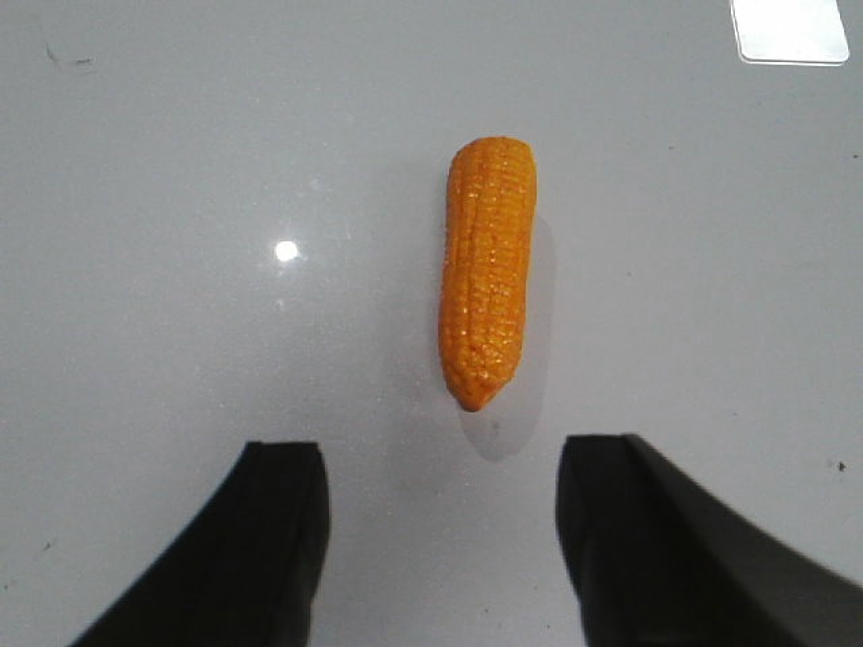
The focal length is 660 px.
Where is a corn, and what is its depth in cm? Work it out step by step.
Position in the image: (492, 171)
Endpoints: (476, 411), (495, 138)
Size in pixels = sqrt((495 - 476)^2 + (411 - 138)^2) = 274 px
True size: about 13.1 cm
Depth = focal length * true size / size in pixels = 660 * 13.1 / 274 = 31.6 cm
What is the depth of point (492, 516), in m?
0.287
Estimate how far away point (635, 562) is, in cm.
8.5
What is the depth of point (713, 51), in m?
0.400
